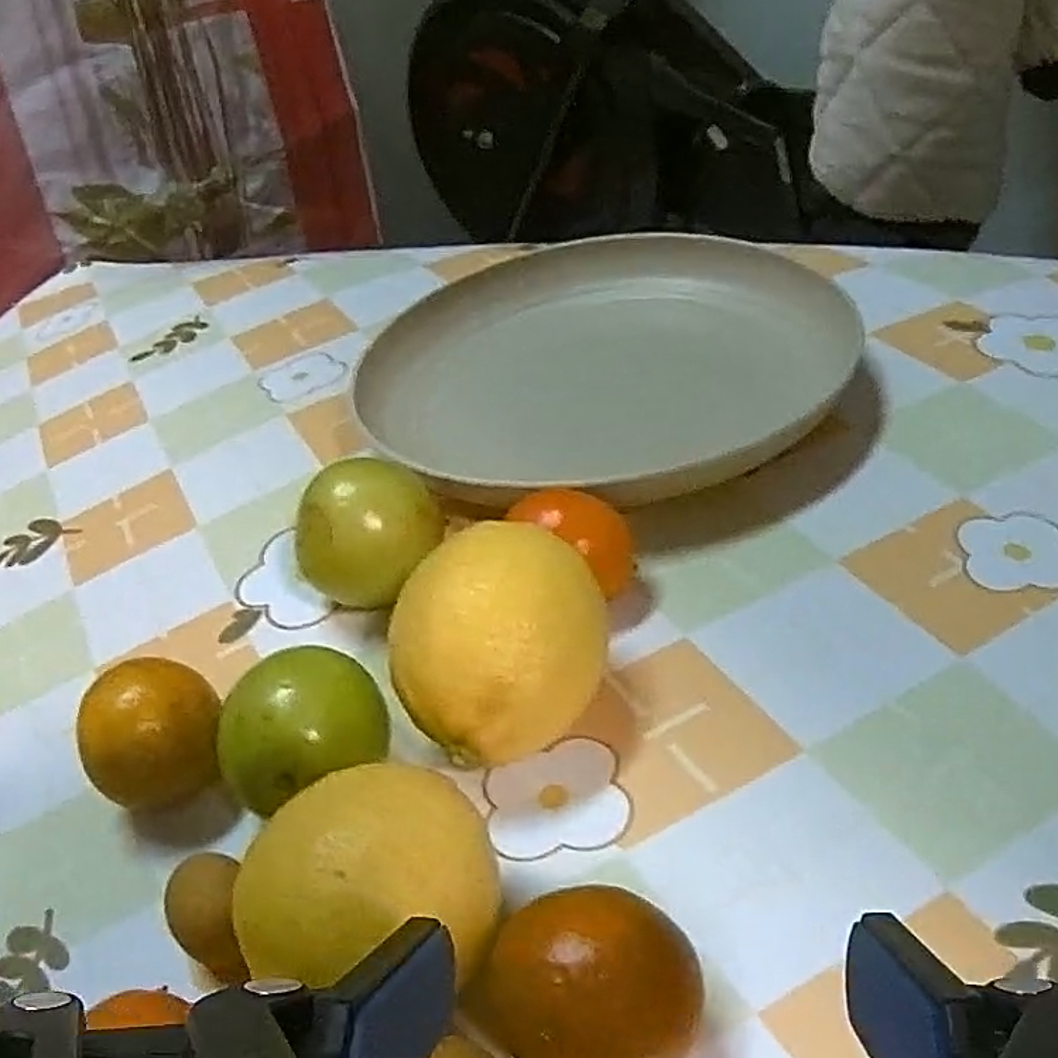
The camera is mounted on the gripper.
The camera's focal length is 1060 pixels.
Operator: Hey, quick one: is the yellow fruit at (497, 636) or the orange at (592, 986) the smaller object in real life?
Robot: The orange.
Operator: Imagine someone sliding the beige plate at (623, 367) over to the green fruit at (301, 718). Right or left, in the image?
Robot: Left.
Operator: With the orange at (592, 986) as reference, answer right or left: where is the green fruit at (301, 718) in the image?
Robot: Left.
